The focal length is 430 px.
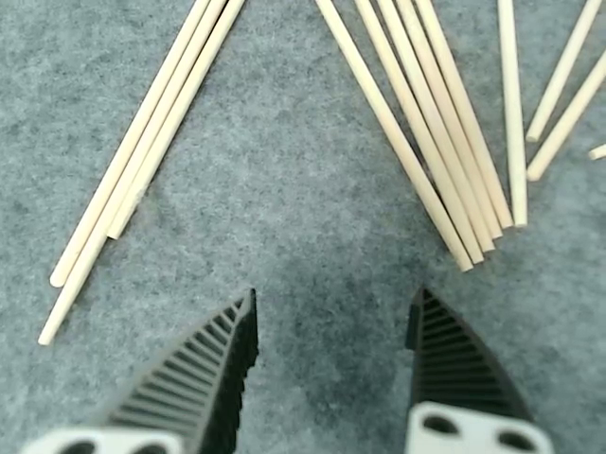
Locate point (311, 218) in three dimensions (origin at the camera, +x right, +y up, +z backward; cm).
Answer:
(0.7, 0.1, -15.7)

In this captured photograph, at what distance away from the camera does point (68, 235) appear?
0.161m

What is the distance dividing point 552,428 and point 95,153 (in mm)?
187

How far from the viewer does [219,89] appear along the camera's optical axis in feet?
0.561

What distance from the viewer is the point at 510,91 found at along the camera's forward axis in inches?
6.34

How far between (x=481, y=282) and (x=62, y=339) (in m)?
0.148

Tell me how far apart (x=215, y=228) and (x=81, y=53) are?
0.095 metres

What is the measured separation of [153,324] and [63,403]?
3.9 centimetres

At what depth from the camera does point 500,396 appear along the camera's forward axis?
0.077 m

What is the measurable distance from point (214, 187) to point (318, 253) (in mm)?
46

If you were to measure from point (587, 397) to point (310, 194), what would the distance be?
4.46 inches

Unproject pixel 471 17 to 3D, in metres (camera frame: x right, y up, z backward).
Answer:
(0.071, 0.081, -0.172)

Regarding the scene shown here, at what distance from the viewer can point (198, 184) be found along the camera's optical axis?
0.162 m

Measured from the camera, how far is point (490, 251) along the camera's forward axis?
15.1cm

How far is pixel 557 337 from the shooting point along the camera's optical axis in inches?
5.64

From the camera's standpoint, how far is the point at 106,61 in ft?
0.579

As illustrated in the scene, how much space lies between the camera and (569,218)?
0.496 feet

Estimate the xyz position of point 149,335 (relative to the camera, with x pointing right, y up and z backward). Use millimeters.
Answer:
(-50, -40, -151)
